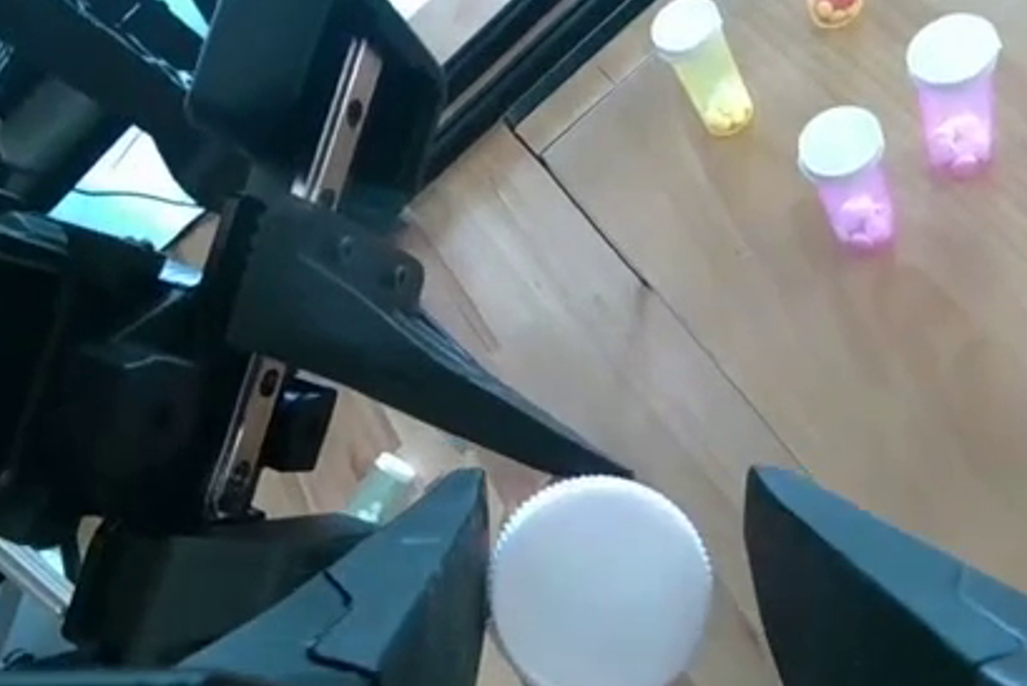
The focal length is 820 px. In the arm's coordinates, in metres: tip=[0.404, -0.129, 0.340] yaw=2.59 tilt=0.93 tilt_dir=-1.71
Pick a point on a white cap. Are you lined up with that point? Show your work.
White cap: pixel (598, 586)
Going straight down, the gripper lands at: (633, 497)
Offset right in the image ≈ -0.002 m
Offset up in the image ≈ -0.013 m
Image right, in the arm's axes = (cos(yaw), sin(yaw)) = (cos(2.59), sin(2.59)) = (-0.852, 0.524)
Image up, in the arm's axes = (-sin(yaw), cos(yaw)) = (-0.524, -0.852)
Move = offset right · image right + offset up · image up = -0.002 · (-0.852, 0.524) + (-0.013) · (-0.524, -0.852) = (0.009, 0.010) m
Goal = tip + move = (0.404, -0.129) + (0.009, 0.010) = (0.413, -0.119) m
Distance to move = √(0.009² + 0.010²) = 0.013 m
Lined up (within 0.02 m)? 0.013 < 0.02, so yes
